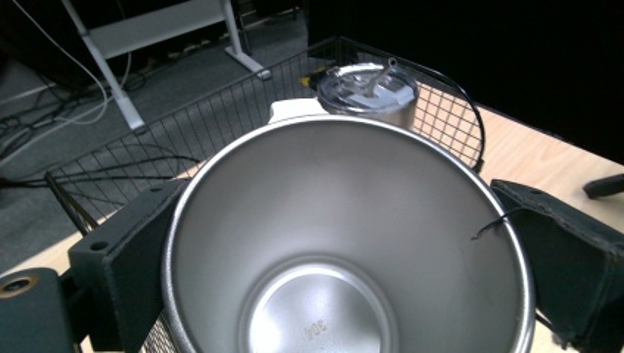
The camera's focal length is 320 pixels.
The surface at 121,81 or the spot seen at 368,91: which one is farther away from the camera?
surface at 121,81
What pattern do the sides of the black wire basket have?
A grid of thin wires
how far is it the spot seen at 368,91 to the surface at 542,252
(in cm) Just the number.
21.0
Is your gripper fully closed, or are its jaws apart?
My gripper is open, with its jaws apart on either side of a metal cup.
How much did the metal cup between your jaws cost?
Can't tell from the photo
